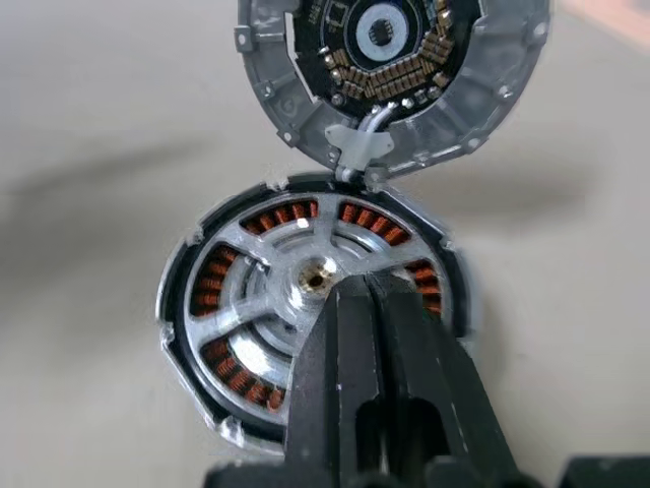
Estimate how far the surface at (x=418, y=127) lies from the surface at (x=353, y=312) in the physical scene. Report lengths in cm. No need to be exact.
about 7 centimeters
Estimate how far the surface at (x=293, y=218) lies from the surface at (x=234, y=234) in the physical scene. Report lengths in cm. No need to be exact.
about 2 centimeters
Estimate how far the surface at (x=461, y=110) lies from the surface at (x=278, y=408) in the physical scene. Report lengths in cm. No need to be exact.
about 10 centimeters
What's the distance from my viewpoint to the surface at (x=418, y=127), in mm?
about 121 millimeters
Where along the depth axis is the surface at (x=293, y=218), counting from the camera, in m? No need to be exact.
about 0.12 meters
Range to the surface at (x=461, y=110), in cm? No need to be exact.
about 12 centimeters
